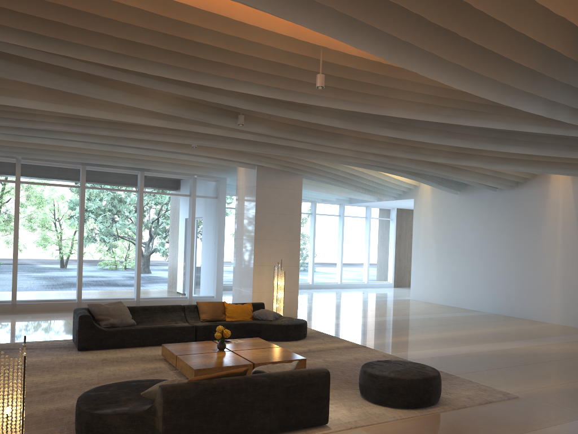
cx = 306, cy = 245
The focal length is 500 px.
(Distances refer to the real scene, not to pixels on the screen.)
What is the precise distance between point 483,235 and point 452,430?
10671 millimetres

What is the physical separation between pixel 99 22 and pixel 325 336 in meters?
6.91

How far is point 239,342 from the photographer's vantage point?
7.87m

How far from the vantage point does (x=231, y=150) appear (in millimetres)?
10263

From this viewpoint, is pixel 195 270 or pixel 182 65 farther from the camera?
pixel 195 270

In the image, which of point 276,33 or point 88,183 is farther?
point 88,183

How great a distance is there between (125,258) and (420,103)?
9142 mm

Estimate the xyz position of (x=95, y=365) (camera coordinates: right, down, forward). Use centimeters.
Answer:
(-297, 167, 703)

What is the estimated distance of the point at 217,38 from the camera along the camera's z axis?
496 cm

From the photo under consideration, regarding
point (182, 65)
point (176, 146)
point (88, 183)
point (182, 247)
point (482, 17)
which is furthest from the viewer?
point (182, 247)

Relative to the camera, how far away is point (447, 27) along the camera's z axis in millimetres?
4177

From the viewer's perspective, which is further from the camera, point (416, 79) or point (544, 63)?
point (416, 79)

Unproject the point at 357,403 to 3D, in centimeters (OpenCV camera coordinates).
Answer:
(58, 181, 576)

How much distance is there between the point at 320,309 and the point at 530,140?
7330 millimetres

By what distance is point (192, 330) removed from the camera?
8.68 m

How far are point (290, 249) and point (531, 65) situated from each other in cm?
795

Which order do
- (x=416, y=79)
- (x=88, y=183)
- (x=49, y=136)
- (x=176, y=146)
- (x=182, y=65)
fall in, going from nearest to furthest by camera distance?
(x=182, y=65) → (x=416, y=79) → (x=49, y=136) → (x=176, y=146) → (x=88, y=183)

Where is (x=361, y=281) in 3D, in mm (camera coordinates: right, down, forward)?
(2366, 1532, 21457)

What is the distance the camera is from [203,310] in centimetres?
932

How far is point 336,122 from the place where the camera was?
23.4 feet

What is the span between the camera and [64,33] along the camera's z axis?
450cm

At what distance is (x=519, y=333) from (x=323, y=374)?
7664mm

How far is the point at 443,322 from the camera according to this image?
12265 millimetres
